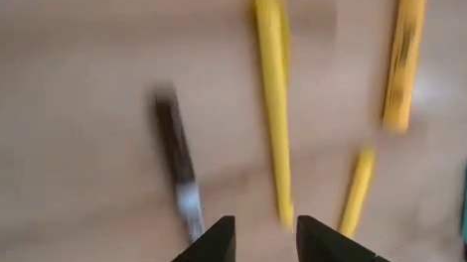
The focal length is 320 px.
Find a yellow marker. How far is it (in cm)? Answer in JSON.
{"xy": [407, 35], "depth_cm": 22.2}
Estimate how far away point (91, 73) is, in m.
0.127
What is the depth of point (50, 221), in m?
0.133
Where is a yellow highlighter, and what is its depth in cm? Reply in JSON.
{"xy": [363, 173], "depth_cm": 24.0}
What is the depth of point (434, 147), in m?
0.318
